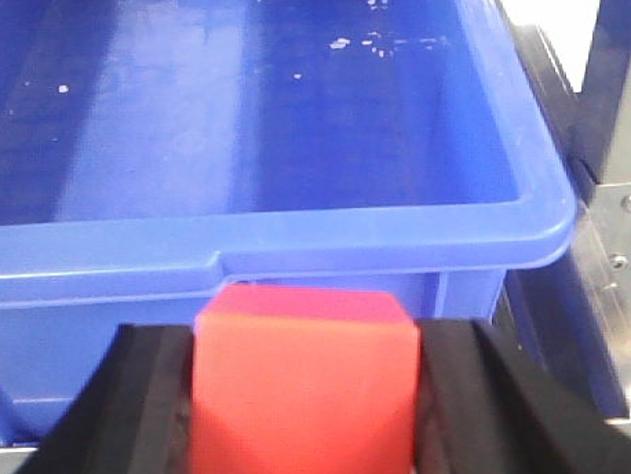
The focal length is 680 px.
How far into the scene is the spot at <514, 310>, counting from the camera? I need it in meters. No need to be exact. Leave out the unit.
0.48
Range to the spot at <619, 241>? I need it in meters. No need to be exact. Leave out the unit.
0.43
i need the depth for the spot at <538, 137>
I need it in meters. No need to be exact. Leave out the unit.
0.24
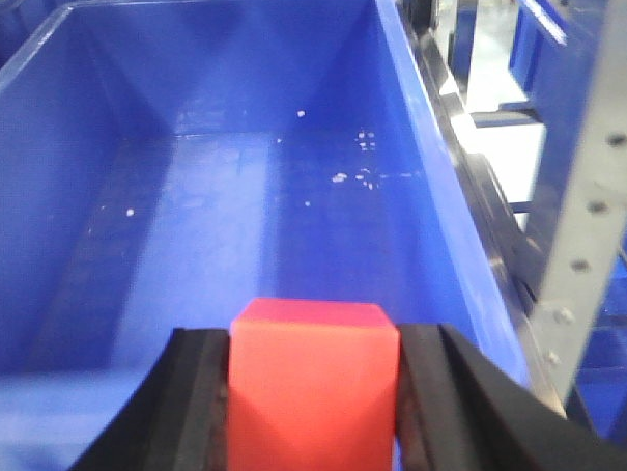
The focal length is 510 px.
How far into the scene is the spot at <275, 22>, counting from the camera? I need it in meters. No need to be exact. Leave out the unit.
0.56
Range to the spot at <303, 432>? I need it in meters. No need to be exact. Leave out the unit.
0.10
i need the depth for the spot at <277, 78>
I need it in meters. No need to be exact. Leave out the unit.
0.60
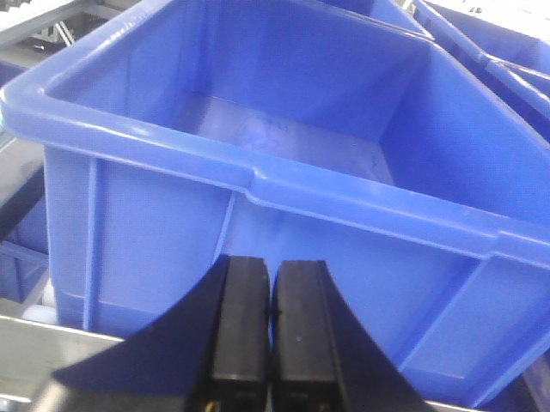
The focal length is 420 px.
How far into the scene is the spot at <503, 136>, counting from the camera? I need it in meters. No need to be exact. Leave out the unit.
0.38
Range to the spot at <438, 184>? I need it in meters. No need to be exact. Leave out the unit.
0.46
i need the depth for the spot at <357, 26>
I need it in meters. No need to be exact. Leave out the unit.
0.59
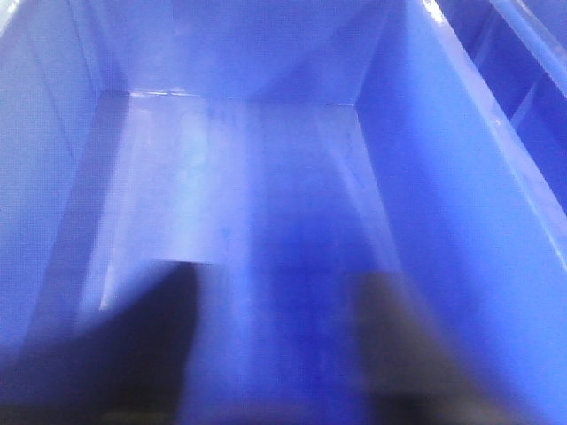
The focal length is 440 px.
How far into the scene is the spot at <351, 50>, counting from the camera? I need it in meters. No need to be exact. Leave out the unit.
0.49
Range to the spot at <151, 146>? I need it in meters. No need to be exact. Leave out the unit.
0.47
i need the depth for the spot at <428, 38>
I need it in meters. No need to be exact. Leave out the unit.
0.38
